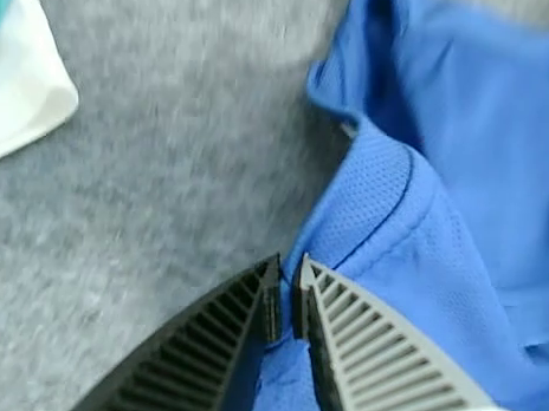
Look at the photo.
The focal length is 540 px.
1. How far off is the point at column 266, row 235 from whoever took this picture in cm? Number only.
18.0
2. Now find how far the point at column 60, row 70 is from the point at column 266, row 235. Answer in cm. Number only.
8.0
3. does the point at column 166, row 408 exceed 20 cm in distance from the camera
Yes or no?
No
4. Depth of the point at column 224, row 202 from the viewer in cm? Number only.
17.9
